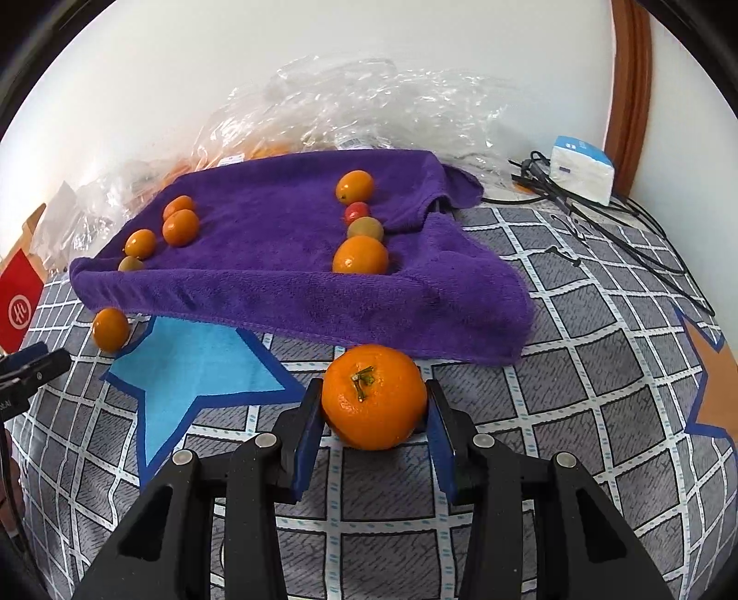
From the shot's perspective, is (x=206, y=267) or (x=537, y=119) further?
(x=537, y=119)

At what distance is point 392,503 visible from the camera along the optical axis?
9.4cm

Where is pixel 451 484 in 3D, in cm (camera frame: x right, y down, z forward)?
(2.0, 4.5, 6.3)

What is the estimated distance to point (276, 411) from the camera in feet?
0.413

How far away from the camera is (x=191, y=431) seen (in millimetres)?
116

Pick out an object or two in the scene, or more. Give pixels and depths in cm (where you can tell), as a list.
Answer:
- mandarin [374,397]: 9.3 cm
- loose orange fruit [111,329]
- purple towel [277,259]: 19.4 cm
- white-blue box [582,169]: 24.5 cm

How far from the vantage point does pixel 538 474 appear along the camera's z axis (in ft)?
0.202

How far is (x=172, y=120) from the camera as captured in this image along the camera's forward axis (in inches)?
12.87

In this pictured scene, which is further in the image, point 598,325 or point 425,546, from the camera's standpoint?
point 598,325

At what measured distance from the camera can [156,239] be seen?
22.2cm

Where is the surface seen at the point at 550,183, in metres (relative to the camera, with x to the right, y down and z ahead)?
(0.213, -0.159, 0.270)

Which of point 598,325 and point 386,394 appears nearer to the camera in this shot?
point 386,394

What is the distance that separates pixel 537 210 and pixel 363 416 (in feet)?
0.820

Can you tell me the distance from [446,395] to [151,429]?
16.2 cm

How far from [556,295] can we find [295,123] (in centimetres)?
38.2

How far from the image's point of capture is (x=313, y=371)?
0.139 meters

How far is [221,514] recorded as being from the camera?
0.293 feet

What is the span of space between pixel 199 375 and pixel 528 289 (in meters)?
0.210
